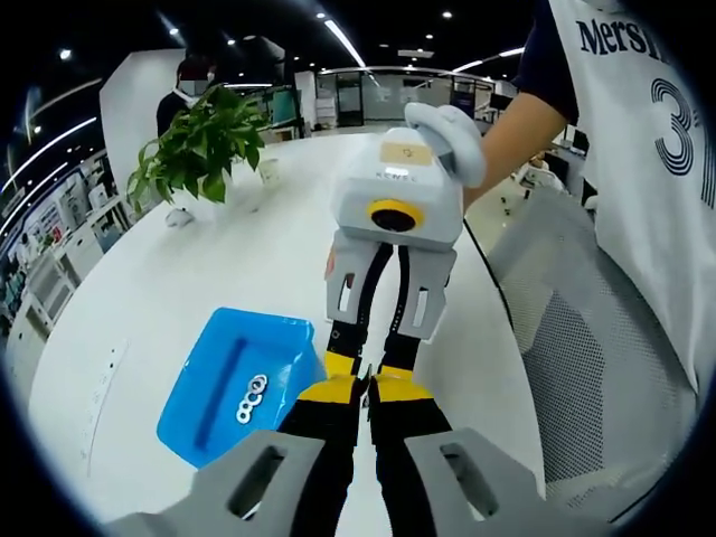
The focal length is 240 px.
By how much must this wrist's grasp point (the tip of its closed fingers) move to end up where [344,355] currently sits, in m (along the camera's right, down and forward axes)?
(-0.016, -0.002, 0.034)

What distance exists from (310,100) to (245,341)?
6971 mm

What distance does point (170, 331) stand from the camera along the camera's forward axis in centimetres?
26.0

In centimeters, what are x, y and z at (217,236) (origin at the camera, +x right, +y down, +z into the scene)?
(-32.9, -7.5, 46.1)

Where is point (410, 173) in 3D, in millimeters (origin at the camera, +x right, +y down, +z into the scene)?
(22, -44, 100)

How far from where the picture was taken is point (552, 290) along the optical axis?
0.808ft

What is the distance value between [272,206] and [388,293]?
1.328 feet

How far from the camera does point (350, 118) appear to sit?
217.50 inches

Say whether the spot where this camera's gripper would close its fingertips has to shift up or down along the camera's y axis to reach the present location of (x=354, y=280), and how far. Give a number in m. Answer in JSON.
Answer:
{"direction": "up", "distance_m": 0.051}

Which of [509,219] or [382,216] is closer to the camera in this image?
[382,216]

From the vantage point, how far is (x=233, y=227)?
48.5cm

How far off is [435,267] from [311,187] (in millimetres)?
568

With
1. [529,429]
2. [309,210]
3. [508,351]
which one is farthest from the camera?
[309,210]

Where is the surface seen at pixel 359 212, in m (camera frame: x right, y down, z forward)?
(-0.001, -0.030, 0.118)

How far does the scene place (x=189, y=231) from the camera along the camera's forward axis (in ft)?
1.646

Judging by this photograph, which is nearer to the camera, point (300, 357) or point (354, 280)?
point (354, 280)

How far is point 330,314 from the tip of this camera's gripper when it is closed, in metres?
0.057

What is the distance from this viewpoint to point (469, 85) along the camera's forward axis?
4.289m

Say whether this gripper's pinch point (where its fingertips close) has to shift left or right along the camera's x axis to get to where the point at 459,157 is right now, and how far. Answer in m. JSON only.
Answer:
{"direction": "right", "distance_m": 0.047}

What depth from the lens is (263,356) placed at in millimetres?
240

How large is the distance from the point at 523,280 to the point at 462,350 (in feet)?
0.535

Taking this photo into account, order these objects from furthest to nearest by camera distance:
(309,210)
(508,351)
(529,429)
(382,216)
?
(309,210)
(508,351)
(529,429)
(382,216)

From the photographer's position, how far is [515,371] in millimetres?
205

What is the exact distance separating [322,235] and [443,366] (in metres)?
0.308

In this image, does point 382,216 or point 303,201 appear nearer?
point 382,216

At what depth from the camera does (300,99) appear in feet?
4.541

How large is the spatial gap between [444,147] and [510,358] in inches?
9.34
